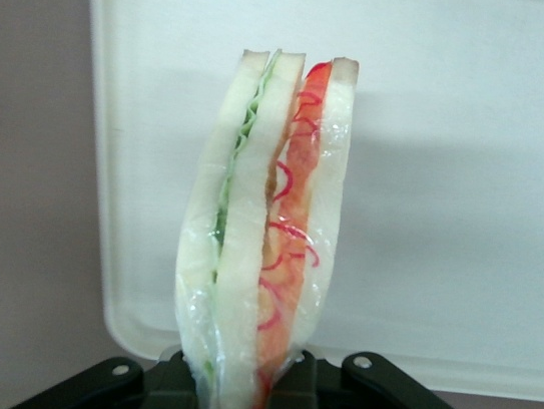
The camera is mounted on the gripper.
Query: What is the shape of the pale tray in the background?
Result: Rectangular with rounded corners
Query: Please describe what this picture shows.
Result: The picture shows a plastic-wrapped sandwich with red and green fillings held upright by a black gripper above a pale tray on a greyish surface.
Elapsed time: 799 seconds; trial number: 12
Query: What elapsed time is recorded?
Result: 799 seconds
Query: Estimate the camera's range to the cream tray at pixel (473,156). Tell me briefly.
Result: I'd say 233 mm.
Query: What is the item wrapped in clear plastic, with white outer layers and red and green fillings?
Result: It is a sandwich.
